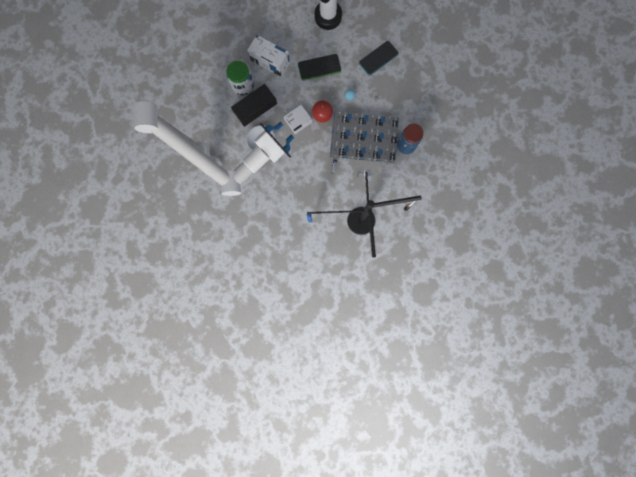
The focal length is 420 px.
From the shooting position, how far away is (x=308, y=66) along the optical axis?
1.554m

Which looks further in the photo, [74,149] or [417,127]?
[74,149]

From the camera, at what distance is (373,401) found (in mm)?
1414

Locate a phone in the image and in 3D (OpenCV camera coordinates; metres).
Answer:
[319, 67], at (0.004, -0.638, 1.553)

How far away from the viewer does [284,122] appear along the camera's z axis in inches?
60.52

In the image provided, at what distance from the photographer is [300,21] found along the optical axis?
1.585m

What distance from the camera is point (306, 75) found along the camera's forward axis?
1.550 m

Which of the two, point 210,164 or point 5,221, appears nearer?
point 210,164

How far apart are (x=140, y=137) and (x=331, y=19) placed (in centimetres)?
83.1

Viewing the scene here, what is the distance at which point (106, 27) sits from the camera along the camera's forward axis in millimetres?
1592

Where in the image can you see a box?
[269, 56]

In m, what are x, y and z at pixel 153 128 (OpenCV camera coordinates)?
(-0.418, -0.280, 1.063)

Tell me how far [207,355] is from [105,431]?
420mm

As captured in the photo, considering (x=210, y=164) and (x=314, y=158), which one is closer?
(x=210, y=164)

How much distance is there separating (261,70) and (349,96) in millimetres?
348

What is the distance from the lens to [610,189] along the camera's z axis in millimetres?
1491

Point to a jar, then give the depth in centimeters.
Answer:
(240, 78), 145.1 centimeters

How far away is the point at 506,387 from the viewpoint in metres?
1.414

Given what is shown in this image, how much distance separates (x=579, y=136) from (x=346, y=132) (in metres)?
0.848

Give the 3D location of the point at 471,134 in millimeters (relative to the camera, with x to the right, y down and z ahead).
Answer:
(558, -378, 1522)
